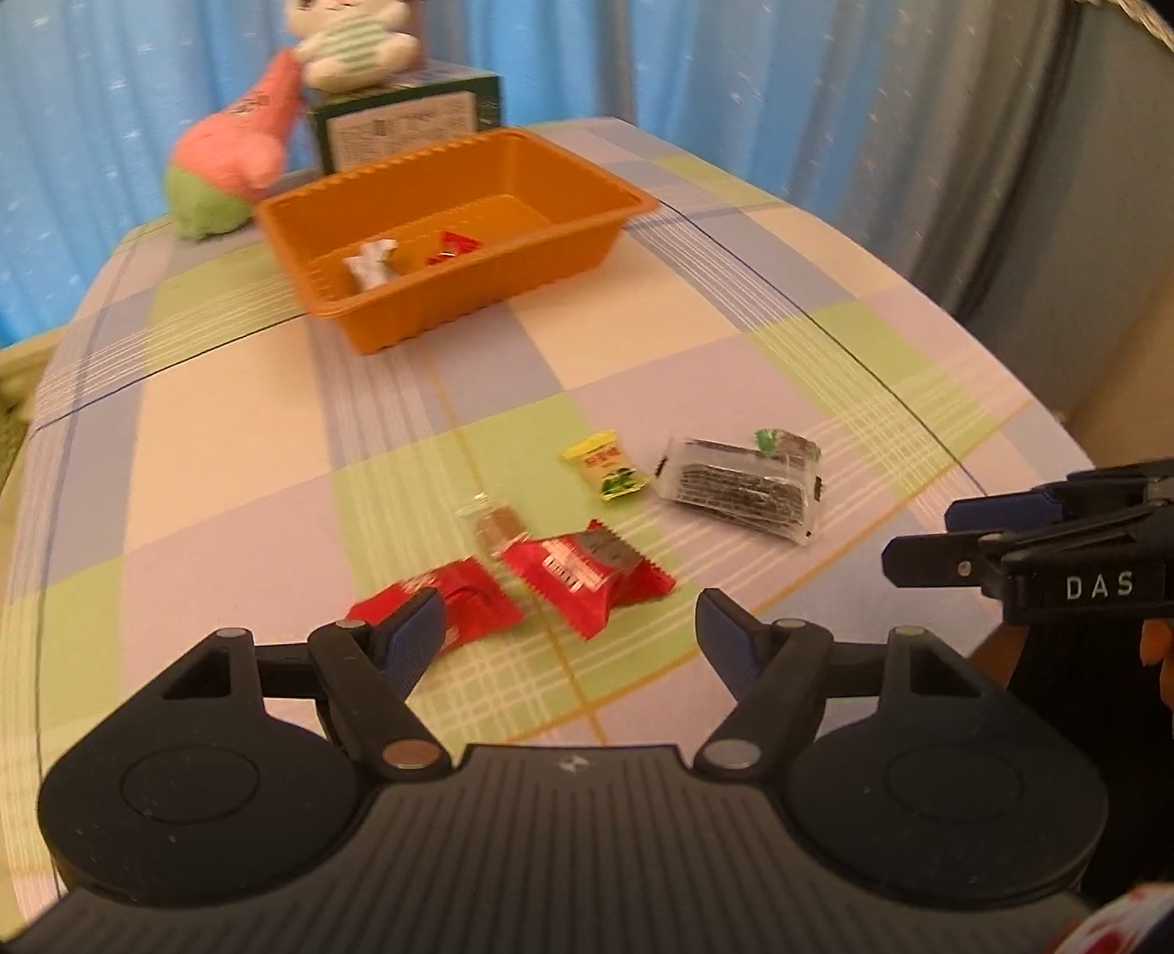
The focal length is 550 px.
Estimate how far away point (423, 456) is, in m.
0.298
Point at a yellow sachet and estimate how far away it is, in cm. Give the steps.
Pixel: (607, 464)
Edge pixels: (586, 482), (625, 453)
Size in the image = √((625 - 586)² + (482 - 453)²) = 49 px
Actual size ≈ 2.6 cm
Depth = focal length × actual size / size in the image = 550 × 2.6 / 49 = 29.2 cm
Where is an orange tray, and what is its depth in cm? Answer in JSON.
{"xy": [367, 323], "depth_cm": 32.2}
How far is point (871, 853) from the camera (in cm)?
3.9
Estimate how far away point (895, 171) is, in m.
0.915
